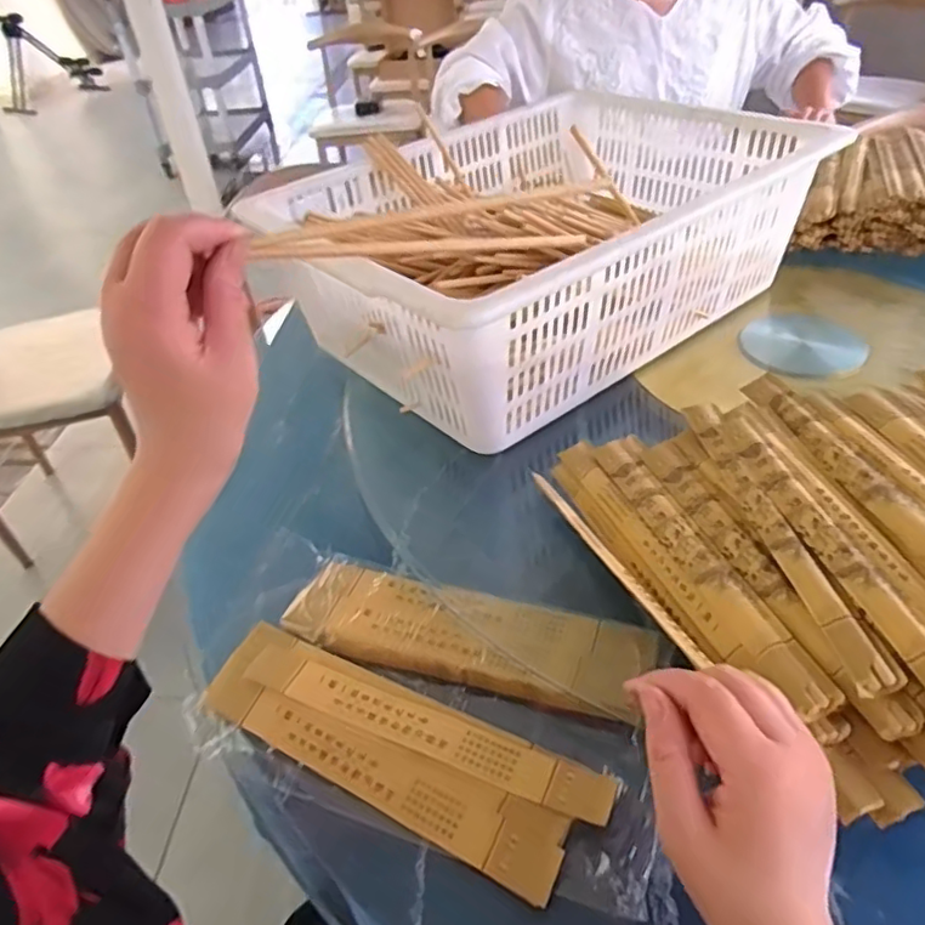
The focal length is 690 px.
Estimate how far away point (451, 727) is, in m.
0.459
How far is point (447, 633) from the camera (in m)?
0.499
